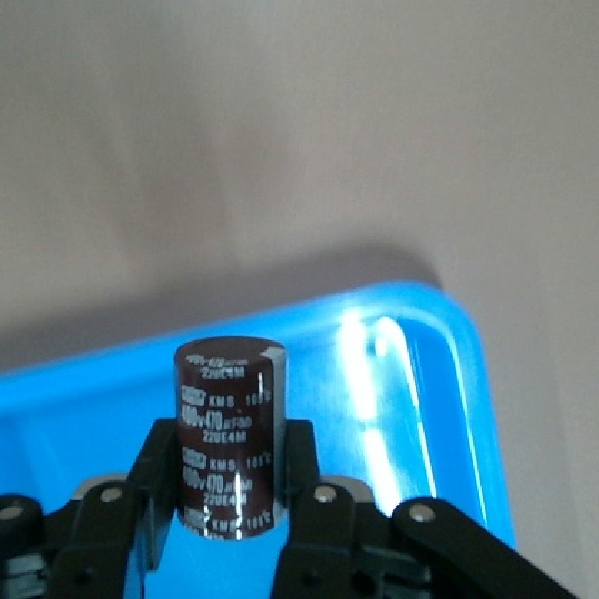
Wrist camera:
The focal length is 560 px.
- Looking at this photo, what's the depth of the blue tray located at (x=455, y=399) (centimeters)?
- 23.6 centimeters.
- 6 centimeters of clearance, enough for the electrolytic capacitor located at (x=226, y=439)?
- Yes.
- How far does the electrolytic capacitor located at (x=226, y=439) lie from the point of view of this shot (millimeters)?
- 135 millimeters.
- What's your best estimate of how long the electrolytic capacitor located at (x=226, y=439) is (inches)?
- 2.0 inches.
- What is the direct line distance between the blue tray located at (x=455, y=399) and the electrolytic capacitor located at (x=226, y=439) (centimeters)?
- 13.6 centimeters.
